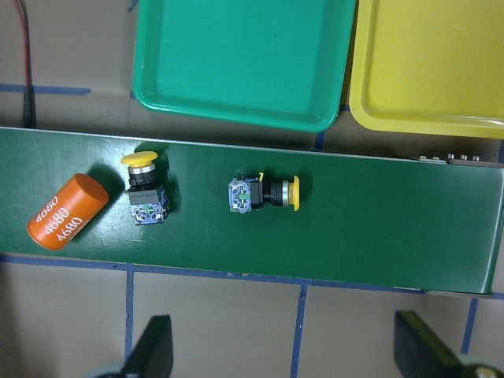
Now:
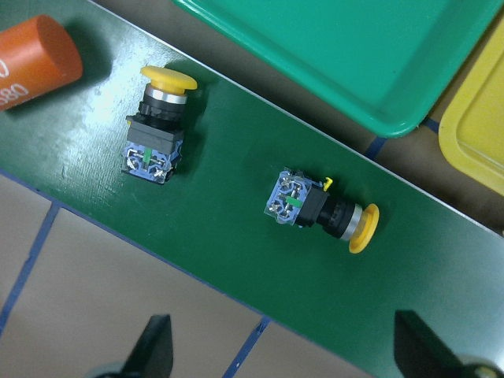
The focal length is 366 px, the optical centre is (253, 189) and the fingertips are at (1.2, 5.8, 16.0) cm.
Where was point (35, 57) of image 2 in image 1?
[80, 200]
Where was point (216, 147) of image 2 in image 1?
[186, 185]
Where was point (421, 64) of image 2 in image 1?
[324, 74]
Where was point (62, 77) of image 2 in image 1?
[99, 204]
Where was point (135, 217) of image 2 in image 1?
[157, 250]
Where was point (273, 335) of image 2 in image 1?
[314, 295]
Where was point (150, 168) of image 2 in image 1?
[151, 216]
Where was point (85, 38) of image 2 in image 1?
[104, 176]
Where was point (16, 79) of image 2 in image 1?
[73, 215]
